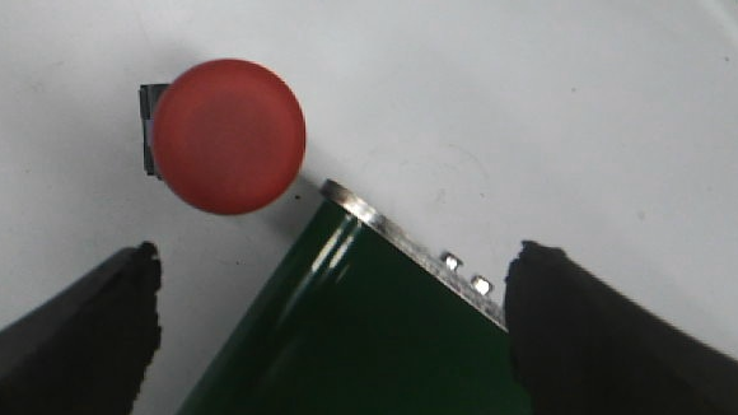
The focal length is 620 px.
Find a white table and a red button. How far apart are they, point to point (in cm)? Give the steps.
White table: at (465, 21), depth ≈ 25.9 cm
Red button: at (229, 135), depth ≈ 15.5 cm
Gap across the image ≈ 9.4 cm
Depth gap = 25.9 - 15.5 = 10.4 cm
Distance = sqrt(gap across the image^2 + depth gap^2) = sqrt(9.4^2 + 10.4^2) = 14.0 cm
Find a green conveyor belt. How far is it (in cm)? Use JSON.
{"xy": [350, 377], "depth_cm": 17.4}
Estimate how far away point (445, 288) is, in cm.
18.2
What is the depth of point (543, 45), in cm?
27.3
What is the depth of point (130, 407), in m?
0.107
